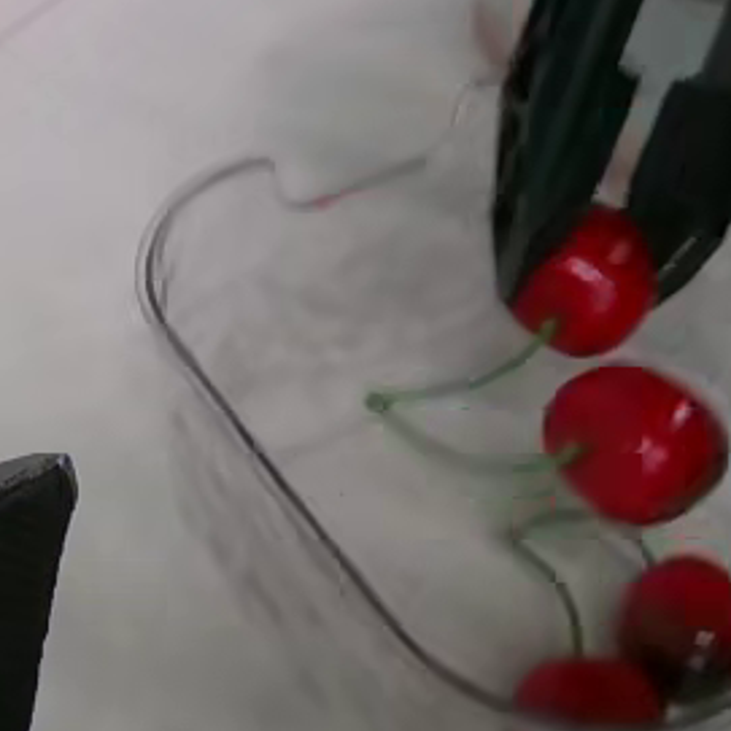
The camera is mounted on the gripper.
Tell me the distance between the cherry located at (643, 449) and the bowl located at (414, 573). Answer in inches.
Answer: 3.1 in
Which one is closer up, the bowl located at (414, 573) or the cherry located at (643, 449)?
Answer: the cherry
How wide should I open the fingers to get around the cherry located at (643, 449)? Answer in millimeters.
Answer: 31 mm
